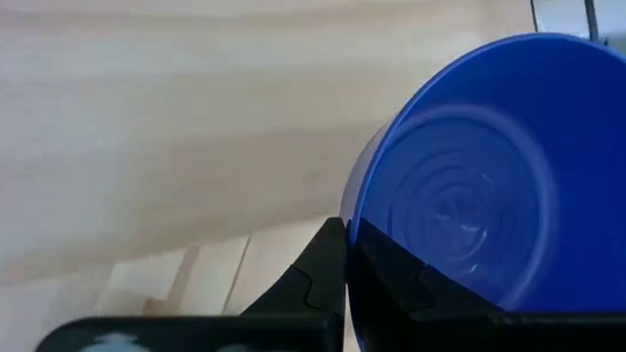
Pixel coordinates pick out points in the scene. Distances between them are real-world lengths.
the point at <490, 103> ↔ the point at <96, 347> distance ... 138 millimeters
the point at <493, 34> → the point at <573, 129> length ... 142 millimeters
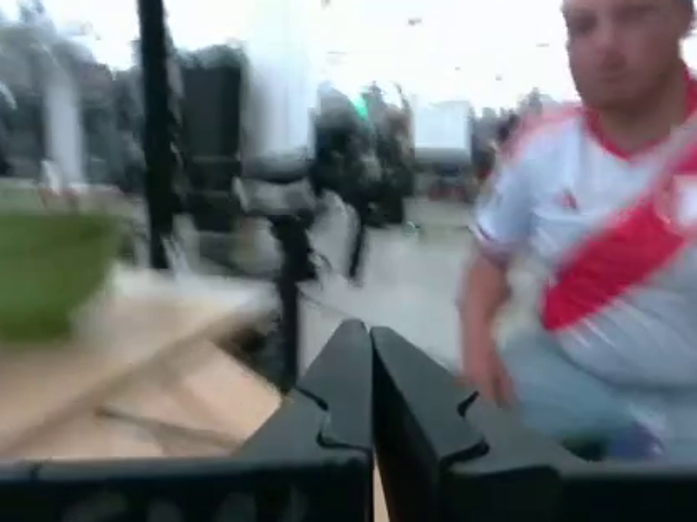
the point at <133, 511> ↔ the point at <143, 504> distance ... 1 millimeter
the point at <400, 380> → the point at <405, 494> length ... 16 millimeters
